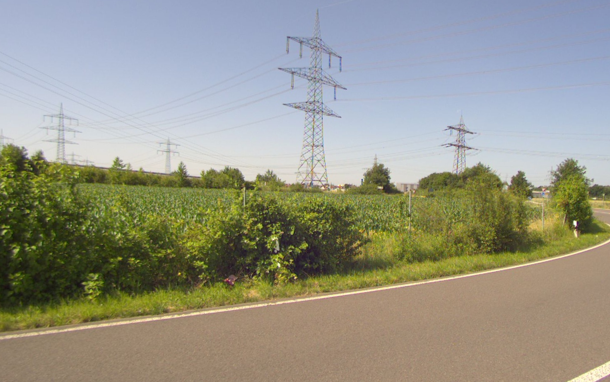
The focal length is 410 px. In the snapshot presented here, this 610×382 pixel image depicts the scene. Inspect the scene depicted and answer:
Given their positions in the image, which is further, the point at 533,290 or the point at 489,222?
the point at 489,222

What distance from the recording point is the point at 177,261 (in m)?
7.71

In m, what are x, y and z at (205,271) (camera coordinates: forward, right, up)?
(7.67, -1.88, -1.45)

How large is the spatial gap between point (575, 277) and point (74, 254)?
32.8ft

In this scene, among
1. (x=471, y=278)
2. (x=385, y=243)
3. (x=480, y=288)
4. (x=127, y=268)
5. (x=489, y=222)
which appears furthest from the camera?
(x=489, y=222)

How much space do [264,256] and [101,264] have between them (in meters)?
2.94

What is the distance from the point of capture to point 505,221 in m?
13.8

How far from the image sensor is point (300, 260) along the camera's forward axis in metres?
8.74

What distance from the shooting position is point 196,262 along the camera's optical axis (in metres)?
7.57

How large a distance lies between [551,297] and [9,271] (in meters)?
8.90

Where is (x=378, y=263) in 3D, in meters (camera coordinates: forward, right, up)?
(10.28, 1.86, -1.77)

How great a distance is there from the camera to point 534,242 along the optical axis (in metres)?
15.4

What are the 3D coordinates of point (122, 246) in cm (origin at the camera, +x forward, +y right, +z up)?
(714, -321, -94)

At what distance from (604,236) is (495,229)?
405 inches

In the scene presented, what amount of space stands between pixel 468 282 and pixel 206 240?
17.4ft

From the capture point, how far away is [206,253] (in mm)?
7914

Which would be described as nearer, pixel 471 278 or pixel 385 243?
pixel 471 278

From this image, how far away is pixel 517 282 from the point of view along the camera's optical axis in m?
8.25

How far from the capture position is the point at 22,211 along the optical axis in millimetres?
6424

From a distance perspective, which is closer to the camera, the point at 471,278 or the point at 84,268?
the point at 84,268

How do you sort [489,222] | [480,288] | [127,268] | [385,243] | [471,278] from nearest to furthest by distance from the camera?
[127,268] < [480,288] < [471,278] < [385,243] < [489,222]

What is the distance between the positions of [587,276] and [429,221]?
5.78 m

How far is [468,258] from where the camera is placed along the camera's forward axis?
11.3m
